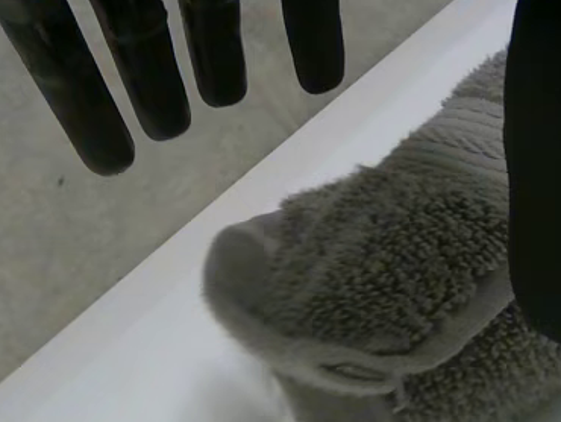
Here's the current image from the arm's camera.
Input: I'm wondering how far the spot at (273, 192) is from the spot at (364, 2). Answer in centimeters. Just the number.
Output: 26.2
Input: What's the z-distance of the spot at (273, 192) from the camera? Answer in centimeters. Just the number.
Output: 50.6
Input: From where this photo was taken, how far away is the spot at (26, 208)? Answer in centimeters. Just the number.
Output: 52.6
